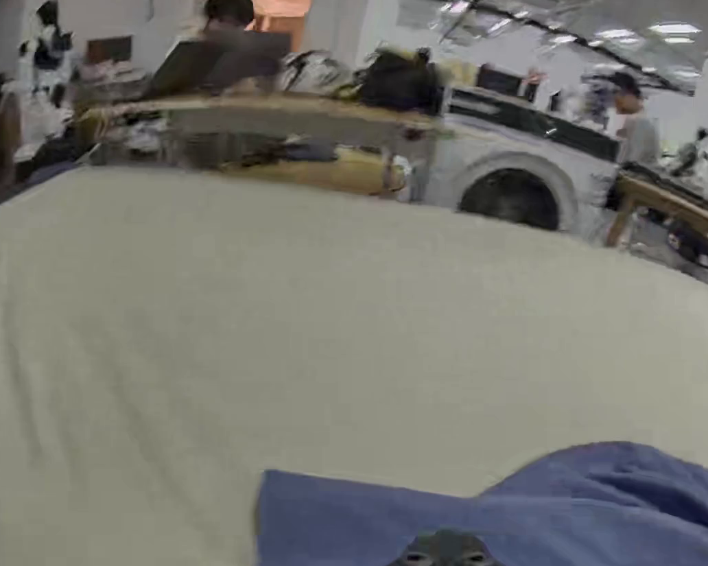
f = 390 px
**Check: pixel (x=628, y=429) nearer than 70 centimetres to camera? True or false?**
true

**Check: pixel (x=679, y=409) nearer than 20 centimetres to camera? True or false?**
false

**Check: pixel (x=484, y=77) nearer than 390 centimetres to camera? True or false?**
false

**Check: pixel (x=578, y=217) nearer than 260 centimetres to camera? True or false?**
true

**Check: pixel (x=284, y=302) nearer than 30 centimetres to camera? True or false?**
false

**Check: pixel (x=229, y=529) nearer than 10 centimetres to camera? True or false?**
false

